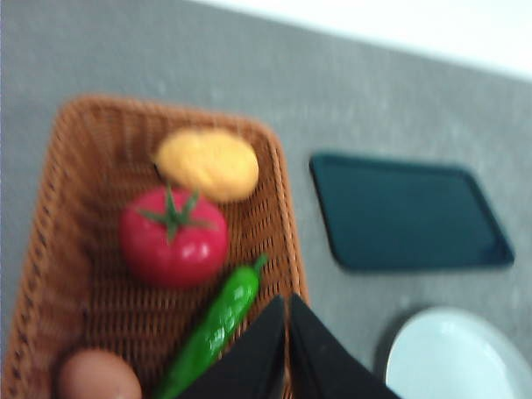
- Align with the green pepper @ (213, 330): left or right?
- left
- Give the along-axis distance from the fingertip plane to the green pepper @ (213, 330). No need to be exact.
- 6 inches
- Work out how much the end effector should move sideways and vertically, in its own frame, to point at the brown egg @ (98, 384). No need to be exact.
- 5 inches to the left, 5 inches down
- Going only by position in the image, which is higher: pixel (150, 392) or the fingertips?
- the fingertips
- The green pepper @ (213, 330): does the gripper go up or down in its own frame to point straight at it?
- down
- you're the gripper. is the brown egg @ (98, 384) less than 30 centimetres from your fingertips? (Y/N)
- Y
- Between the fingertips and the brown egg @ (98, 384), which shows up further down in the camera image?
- the brown egg @ (98, 384)
